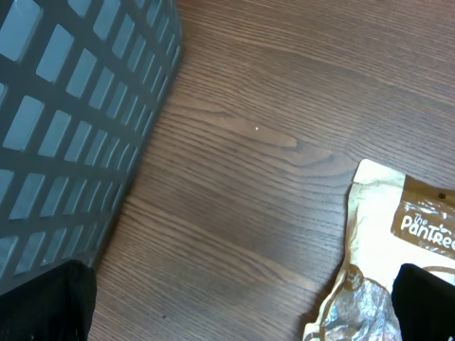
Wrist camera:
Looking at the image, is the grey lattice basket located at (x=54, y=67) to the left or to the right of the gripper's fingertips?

Left.

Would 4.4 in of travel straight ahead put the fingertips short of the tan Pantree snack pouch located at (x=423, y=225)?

Yes.

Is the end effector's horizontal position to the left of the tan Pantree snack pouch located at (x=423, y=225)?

Yes.

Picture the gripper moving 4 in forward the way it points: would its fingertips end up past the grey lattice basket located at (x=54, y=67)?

Yes.

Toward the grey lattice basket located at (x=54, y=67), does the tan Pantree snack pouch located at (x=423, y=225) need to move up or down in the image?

Up.

